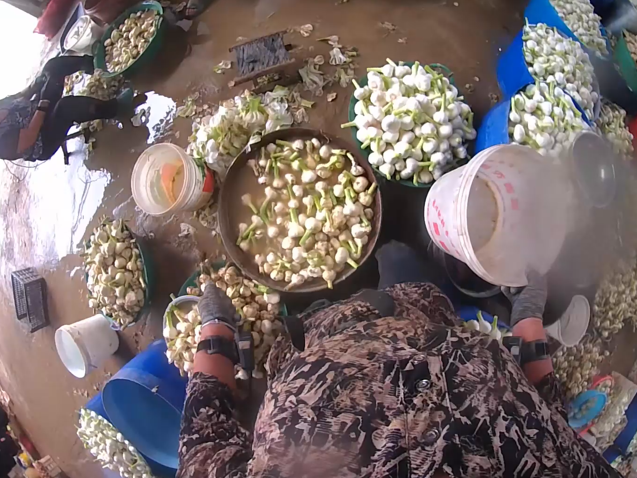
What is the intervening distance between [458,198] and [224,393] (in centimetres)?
48.2

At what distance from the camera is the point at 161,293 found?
4.436 feet

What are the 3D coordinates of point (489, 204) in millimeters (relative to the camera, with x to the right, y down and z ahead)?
(445, -92, 652)

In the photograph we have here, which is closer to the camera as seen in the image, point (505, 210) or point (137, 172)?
point (505, 210)

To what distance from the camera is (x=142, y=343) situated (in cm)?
143.8

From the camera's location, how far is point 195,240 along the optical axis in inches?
53.29

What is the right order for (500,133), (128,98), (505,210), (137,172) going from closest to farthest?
(505,210), (500,133), (137,172), (128,98)

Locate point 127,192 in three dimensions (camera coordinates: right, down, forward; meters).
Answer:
(-1.116, -0.273, 1.393)

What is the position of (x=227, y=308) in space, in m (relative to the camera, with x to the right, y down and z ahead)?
(-0.179, 0.134, 0.533)

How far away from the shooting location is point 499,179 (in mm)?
588

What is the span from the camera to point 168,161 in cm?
120.7

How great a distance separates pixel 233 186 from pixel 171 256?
542 mm

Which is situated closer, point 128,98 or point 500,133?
point 500,133

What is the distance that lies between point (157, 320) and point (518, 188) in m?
1.698

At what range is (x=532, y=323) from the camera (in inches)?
14.96

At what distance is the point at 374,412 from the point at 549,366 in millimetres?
368

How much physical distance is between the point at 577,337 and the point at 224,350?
67.84 inches

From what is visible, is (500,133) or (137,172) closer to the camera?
(500,133)

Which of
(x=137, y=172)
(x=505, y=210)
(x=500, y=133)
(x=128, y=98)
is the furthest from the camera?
(x=128, y=98)

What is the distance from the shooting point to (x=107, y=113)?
4.223 feet

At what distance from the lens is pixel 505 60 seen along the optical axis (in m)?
1.054

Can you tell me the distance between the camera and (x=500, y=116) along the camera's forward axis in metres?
0.792

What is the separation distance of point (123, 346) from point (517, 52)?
2808 mm
